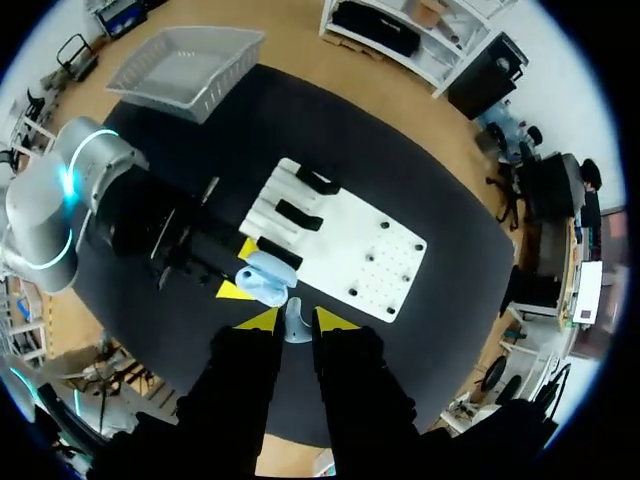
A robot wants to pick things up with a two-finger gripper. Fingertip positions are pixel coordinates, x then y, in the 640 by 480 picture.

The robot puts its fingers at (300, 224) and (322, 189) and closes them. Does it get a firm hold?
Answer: No

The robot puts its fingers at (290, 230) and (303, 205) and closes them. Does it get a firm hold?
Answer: Yes

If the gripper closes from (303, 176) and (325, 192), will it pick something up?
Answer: No

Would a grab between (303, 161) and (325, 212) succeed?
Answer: No

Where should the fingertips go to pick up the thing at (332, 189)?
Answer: [[309, 194], [321, 174]]

